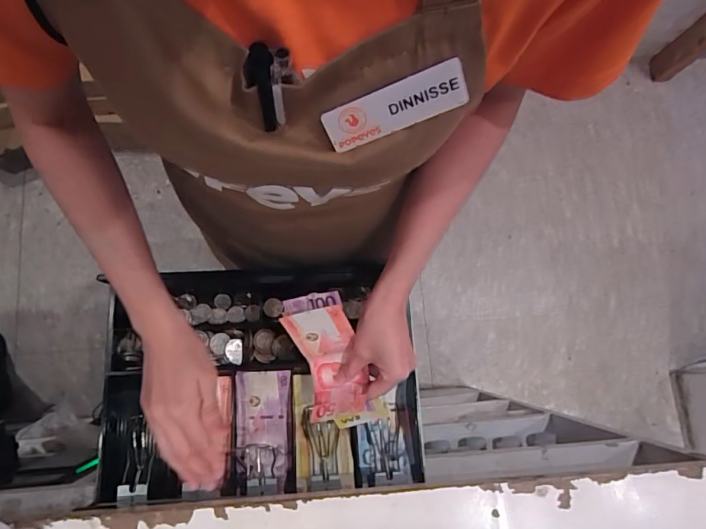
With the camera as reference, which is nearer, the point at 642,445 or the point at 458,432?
the point at 642,445

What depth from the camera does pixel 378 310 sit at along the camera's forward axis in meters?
0.458

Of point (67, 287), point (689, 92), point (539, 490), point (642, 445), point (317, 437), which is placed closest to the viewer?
point (539, 490)

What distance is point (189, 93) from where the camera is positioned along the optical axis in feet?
0.745

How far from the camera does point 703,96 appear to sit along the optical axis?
1459 mm

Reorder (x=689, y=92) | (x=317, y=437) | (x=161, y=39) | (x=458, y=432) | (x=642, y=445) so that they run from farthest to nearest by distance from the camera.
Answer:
(x=689, y=92) > (x=458, y=432) > (x=642, y=445) > (x=317, y=437) > (x=161, y=39)

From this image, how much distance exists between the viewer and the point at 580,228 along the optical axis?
1.391m

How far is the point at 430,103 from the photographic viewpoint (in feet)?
0.767

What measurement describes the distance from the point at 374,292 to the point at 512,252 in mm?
1027

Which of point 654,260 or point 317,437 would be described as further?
point 654,260

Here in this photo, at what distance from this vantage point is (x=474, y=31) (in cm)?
21.4

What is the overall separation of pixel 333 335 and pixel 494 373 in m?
0.974

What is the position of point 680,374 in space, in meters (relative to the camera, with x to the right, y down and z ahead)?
(0.912, 0.309, 1.307)

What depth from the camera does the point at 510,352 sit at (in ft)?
4.359

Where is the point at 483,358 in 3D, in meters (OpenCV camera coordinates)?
(0.380, 0.277, 1.334)

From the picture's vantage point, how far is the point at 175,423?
38.0cm

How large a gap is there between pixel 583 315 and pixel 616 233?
264 millimetres

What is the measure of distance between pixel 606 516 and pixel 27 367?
139.1cm

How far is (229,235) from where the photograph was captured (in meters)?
0.526

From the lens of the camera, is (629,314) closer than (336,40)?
No

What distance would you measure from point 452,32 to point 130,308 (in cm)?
34.9

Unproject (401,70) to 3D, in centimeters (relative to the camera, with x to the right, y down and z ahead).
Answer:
(2.4, -9.8, 22.5)

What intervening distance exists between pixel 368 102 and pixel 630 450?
23.92 inches
